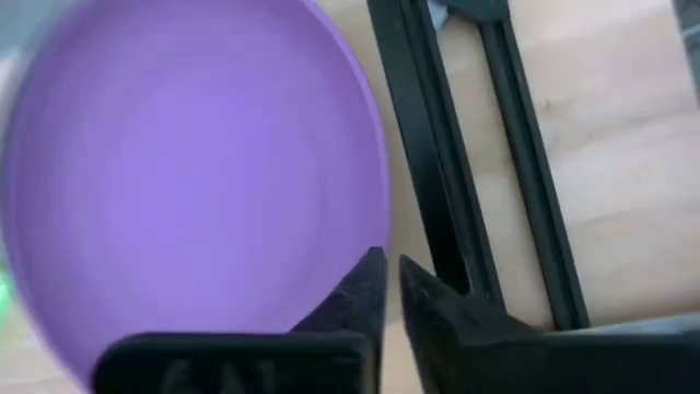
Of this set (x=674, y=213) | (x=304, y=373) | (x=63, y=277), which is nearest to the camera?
(x=304, y=373)

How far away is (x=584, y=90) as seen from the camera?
0.860 feet

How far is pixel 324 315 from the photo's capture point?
0.215ft

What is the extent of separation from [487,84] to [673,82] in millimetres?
125

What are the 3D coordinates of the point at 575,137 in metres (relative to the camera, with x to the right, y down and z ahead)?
(0.165, -0.046, 0.260)

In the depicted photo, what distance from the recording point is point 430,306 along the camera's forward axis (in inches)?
2.76

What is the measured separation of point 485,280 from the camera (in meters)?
0.28

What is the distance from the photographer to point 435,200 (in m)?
0.13

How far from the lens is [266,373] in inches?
1.44

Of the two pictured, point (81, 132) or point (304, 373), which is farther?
point (81, 132)

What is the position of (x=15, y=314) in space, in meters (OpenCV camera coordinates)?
(-0.208, 0.071, 0.217)

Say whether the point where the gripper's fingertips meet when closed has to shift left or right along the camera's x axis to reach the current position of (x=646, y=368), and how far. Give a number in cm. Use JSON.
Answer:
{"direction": "right", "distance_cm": 2.0}

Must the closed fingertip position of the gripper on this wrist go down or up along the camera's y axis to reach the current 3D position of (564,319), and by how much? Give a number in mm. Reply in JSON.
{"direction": "down", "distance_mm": 70}

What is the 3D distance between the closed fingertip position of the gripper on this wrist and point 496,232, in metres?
0.20

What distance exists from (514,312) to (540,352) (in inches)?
10.73

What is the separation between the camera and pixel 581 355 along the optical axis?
36 mm

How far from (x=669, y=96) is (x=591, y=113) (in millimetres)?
51

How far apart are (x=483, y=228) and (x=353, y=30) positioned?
19.2 cm

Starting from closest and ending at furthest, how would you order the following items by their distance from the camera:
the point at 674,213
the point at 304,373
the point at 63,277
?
1. the point at 304,373
2. the point at 63,277
3. the point at 674,213

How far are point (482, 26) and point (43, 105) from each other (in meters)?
0.29

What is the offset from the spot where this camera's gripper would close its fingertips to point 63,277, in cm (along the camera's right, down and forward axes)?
(-16.0, 2.2, 7.3)

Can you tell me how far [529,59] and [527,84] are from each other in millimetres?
22

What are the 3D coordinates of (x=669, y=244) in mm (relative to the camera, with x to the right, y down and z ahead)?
(223, 32, 247)

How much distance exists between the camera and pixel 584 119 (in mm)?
260

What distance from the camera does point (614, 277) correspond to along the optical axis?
254mm

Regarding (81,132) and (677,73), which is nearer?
(81,132)

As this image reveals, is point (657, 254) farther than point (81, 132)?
Yes
